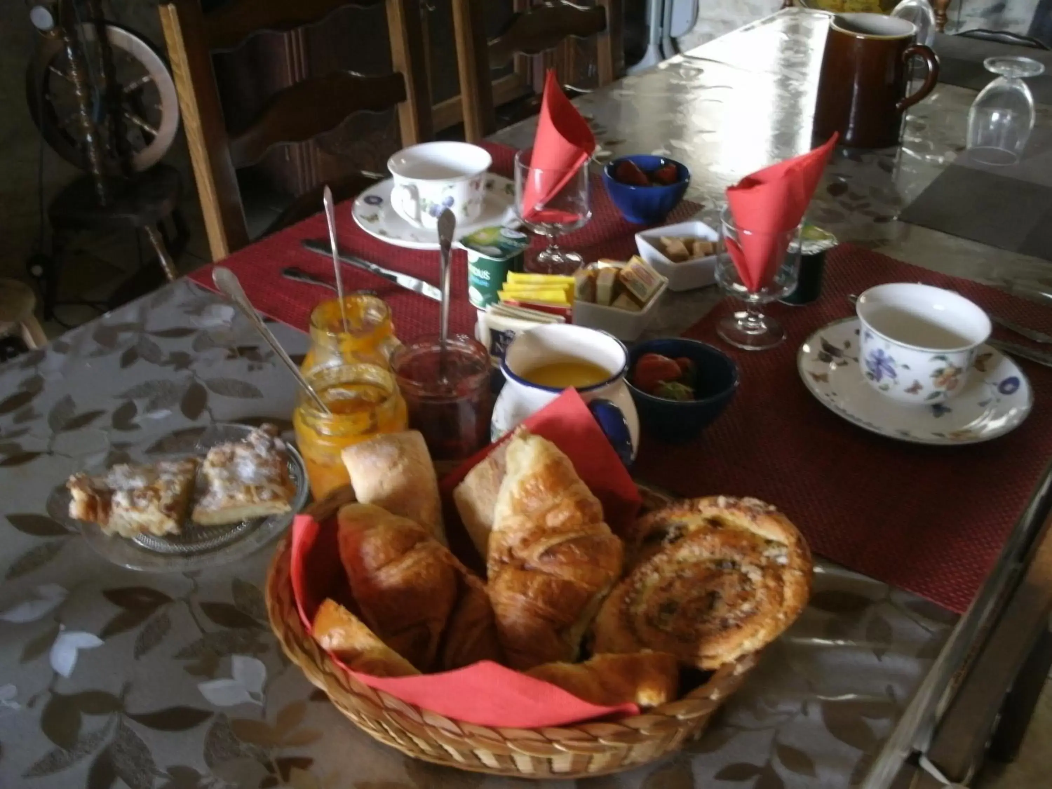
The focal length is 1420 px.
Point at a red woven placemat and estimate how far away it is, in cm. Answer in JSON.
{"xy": [397, 258], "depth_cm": 109.6}
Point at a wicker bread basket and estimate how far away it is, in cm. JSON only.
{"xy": [485, 740], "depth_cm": 63.3}
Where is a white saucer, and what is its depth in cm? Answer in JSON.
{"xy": [914, 423], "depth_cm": 89.4}
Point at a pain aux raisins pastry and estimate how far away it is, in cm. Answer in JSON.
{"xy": [708, 582], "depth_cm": 70.4}
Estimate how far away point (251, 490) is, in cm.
80.1
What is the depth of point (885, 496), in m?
0.844
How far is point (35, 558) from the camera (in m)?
0.792
